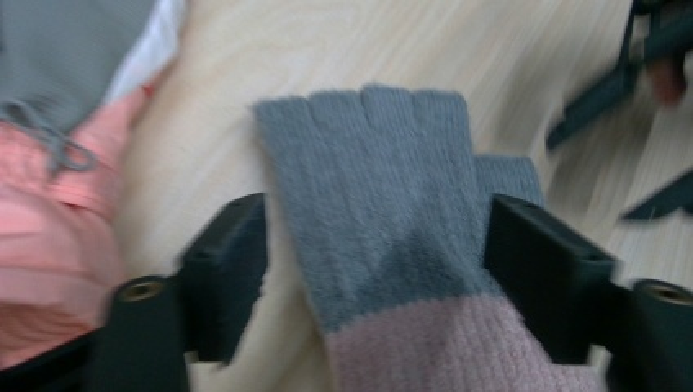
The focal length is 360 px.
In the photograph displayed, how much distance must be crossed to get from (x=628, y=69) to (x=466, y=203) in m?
0.084

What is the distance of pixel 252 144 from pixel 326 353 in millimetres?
92

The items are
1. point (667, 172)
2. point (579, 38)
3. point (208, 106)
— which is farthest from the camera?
point (579, 38)

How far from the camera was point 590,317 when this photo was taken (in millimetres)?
67

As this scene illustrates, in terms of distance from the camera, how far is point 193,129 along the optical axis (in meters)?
0.155

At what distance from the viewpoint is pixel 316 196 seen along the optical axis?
5.30 inches

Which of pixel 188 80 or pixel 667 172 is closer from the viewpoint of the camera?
pixel 188 80

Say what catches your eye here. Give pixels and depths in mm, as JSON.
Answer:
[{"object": "mitten", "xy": [384, 203], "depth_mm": 138}]

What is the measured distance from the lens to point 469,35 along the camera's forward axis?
210mm

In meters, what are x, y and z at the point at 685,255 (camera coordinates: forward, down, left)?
(0.172, 0.030, -0.167)

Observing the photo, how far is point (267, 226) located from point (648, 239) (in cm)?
18.7

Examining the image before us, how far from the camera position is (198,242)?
0.231 ft

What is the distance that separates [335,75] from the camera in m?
0.180

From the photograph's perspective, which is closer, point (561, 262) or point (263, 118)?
point (561, 262)

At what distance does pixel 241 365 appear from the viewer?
123 millimetres

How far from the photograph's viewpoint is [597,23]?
23.5cm

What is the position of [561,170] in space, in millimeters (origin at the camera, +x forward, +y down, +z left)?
(180, -13, -111)

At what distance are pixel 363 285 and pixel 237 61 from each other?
0.125m
